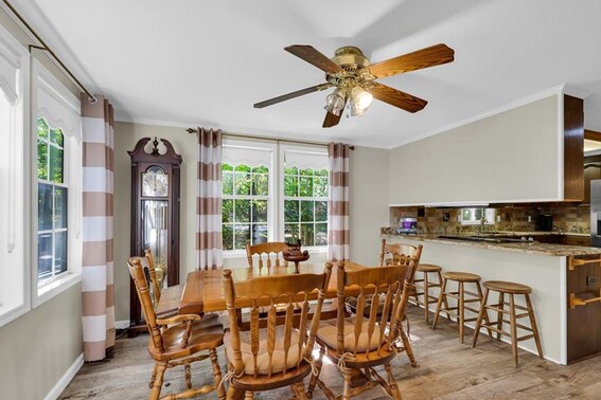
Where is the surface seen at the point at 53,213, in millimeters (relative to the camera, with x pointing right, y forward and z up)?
(-1959, 2358, -106)

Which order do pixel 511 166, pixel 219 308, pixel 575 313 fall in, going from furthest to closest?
pixel 511 166 > pixel 575 313 > pixel 219 308

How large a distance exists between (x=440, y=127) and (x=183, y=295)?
359 centimetres

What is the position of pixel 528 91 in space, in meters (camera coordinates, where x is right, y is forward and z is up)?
(2.10, 2.66, 1.00)

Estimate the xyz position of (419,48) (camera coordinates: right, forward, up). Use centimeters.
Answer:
(81, 197, 103)

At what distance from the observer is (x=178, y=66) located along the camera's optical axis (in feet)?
7.45

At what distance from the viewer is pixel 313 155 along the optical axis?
4375 millimetres

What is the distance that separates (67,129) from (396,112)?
10.2 feet

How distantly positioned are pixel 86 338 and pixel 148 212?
127 centimetres

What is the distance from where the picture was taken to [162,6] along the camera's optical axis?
5.28 feet

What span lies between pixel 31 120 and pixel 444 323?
4.20 meters

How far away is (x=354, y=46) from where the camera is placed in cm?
193

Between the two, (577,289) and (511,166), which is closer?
(577,289)

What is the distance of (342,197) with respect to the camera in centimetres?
430

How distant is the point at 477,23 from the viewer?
1.72 meters

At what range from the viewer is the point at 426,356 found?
2.65 meters

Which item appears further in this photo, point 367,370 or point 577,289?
point 577,289

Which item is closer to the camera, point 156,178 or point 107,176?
point 107,176

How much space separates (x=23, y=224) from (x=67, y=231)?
93cm

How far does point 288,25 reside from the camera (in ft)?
5.76

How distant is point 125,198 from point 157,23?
7.39 feet

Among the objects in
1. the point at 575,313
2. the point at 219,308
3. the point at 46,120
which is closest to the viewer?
the point at 219,308

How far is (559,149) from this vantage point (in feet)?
8.47
